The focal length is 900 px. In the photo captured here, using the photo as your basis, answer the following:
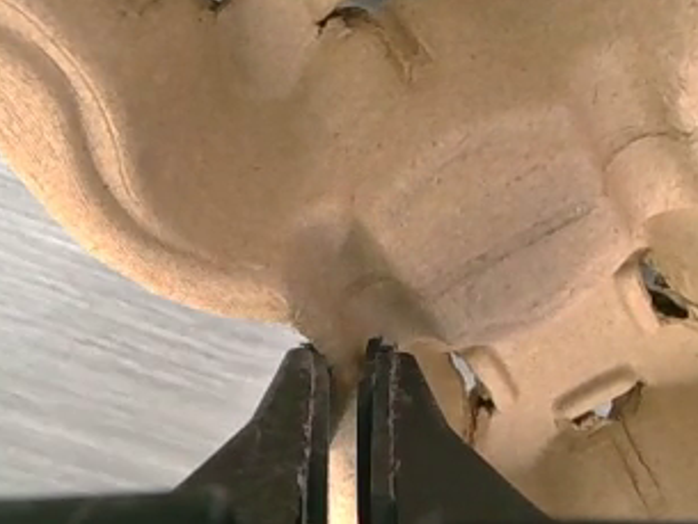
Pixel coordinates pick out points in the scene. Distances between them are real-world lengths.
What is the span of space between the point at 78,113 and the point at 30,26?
0.01 meters

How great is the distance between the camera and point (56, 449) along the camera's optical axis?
0.28 m

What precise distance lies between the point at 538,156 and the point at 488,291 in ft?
0.08

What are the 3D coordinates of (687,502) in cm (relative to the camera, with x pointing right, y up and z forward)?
(6.4, -4.6, 16.8)

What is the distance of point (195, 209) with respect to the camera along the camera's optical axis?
135 mm

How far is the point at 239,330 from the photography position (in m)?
0.24

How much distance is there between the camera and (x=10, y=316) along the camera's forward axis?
0.25 meters

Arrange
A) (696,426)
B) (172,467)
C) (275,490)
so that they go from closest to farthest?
(275,490)
(696,426)
(172,467)

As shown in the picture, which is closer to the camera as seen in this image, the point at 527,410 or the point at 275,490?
the point at 275,490

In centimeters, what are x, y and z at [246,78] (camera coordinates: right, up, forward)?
(-1.7, 3.0, 14.8)

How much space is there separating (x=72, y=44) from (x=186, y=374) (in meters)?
0.15

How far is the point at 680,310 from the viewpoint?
165mm

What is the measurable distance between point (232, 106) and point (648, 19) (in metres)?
0.07

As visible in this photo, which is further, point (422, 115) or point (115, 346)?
point (115, 346)

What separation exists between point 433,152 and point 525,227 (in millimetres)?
19

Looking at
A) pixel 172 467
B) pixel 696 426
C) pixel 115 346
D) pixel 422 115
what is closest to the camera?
pixel 422 115

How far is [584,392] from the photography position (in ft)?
0.56

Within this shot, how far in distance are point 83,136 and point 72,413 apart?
0.16 meters

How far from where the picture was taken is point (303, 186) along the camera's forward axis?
142mm

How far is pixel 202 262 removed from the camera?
0.441 ft

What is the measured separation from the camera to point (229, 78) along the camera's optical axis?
145 mm

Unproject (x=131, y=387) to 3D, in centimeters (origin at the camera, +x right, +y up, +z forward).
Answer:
(-6.2, -3.6, 26.0)

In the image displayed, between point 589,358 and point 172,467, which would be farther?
point 172,467
